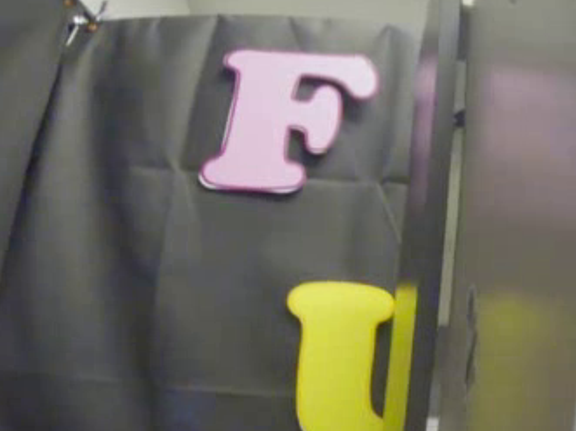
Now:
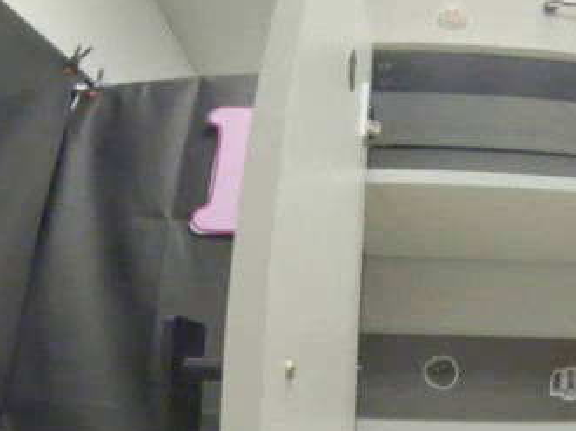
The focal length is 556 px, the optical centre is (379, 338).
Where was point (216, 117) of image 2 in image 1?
[234, 60]
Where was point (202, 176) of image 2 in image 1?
[216, 124]
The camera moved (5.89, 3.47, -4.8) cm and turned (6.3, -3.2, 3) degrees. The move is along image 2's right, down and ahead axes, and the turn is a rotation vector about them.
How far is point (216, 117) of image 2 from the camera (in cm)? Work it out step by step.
Same point in image 1: (234, 60)
Lens distortion: too large to triangulate
Estimated depth ≈ 68.1 cm
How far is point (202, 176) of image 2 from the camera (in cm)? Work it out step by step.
Same point in image 1: (216, 124)
Lens distortion: too large to triangulate
Estimated depth ≈ 68.0 cm
